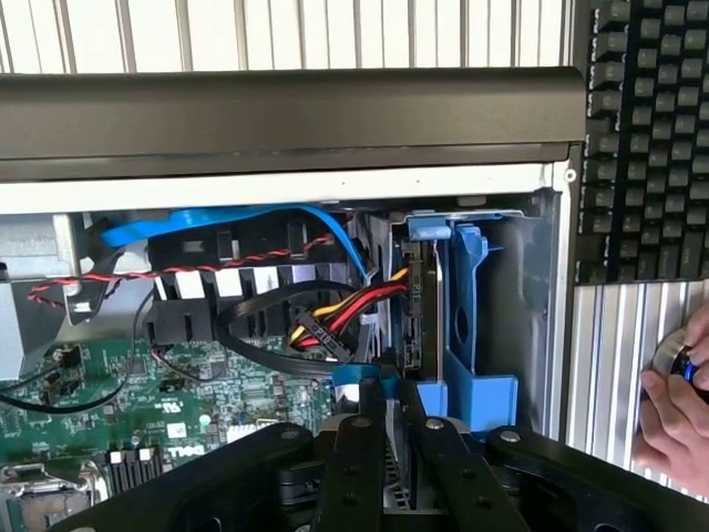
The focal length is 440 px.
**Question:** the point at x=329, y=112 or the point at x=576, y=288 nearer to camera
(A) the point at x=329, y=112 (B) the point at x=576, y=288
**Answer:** (A) the point at x=329, y=112

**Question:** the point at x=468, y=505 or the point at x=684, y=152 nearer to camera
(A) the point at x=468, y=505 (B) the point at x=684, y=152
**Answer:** (A) the point at x=468, y=505

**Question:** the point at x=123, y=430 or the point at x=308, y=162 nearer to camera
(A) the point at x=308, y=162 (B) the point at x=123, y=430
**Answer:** (A) the point at x=308, y=162

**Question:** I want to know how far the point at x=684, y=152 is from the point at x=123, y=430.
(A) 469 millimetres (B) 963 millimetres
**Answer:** (A) 469 millimetres

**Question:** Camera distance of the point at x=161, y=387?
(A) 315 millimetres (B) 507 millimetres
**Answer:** (A) 315 millimetres

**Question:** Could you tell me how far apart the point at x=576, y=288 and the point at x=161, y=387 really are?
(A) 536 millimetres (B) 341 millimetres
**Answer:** (B) 341 millimetres

